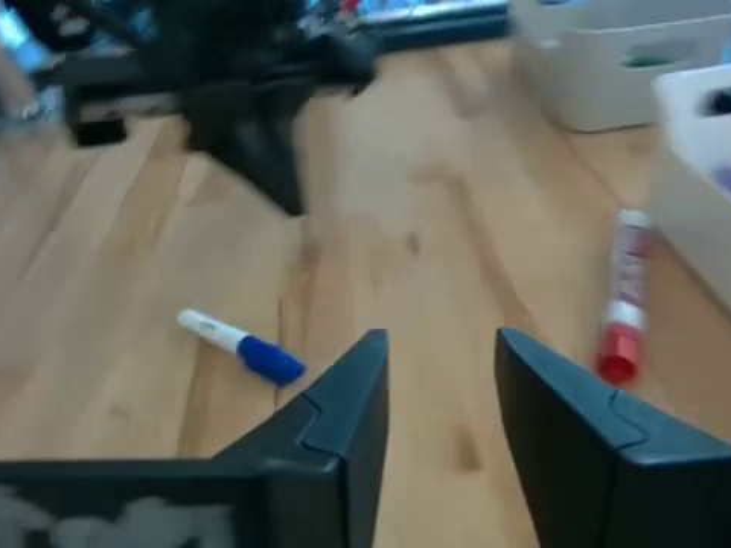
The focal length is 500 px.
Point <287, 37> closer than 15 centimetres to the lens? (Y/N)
N
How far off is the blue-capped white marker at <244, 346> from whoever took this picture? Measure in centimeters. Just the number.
25.9
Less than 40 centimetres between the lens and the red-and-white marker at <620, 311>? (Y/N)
Y
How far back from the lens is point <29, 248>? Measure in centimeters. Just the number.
37.0
